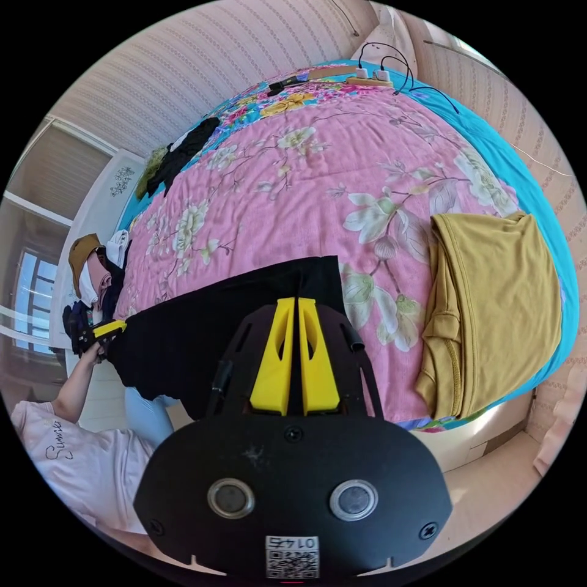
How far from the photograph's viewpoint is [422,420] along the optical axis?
0.765 feet
